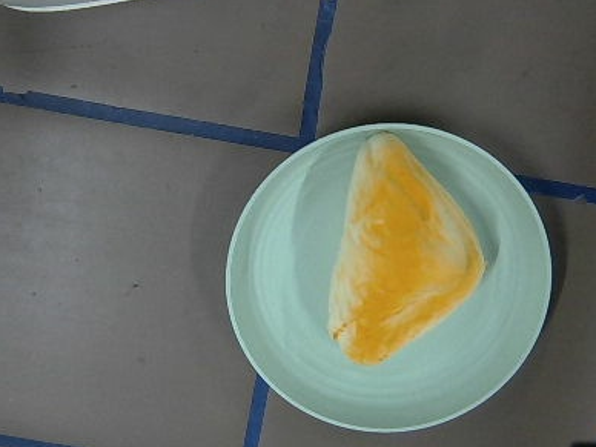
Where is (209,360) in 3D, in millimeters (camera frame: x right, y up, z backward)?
(-59, -91, -480)

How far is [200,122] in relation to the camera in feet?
1.445

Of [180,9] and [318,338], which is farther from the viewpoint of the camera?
[318,338]

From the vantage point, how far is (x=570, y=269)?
45.9 cm

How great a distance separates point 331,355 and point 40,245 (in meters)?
0.202

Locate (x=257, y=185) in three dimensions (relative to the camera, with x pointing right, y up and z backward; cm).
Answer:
(-2.6, 2.4, -45.0)

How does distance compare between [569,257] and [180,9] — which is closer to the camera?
[180,9]

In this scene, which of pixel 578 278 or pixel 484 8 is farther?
pixel 578 278

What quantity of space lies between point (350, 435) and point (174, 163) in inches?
8.62

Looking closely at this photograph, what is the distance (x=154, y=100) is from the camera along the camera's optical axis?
1.436 ft

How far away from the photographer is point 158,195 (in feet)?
1.485

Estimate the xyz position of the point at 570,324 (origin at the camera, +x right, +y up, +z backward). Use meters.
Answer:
(0.178, -0.066, -0.468)

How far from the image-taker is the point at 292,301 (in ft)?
1.517

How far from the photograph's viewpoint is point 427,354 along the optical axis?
1.539 feet

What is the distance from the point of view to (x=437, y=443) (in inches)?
19.34

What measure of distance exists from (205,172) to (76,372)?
0.164m

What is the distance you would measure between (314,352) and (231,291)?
0.072 m

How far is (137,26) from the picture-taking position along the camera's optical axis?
42.7 cm

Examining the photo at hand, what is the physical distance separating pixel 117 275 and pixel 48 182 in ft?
0.243

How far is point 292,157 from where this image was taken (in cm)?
41.5

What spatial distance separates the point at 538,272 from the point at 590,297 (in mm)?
50
